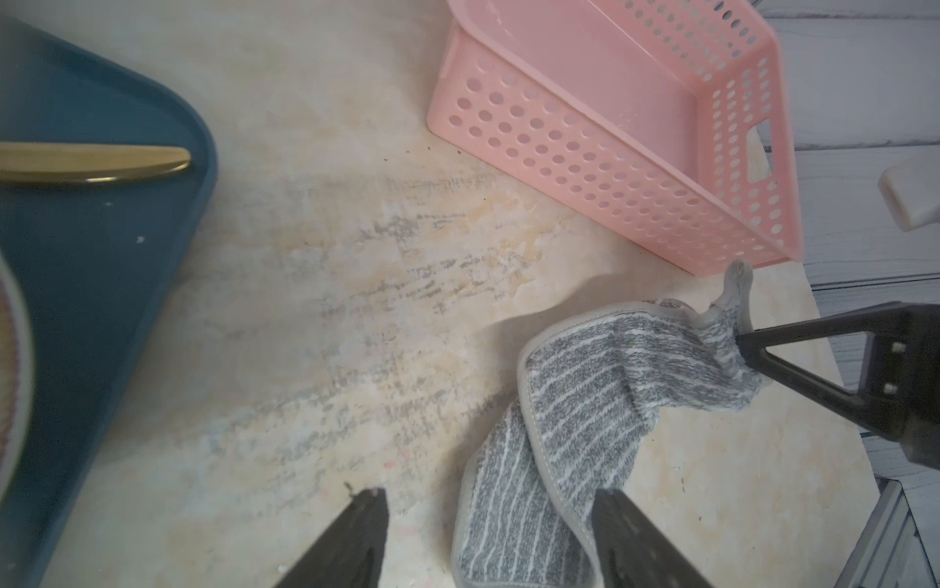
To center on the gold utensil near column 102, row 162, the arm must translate left.
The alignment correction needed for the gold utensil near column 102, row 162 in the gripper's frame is 16.1 cm to the left and 7.6 cm up.
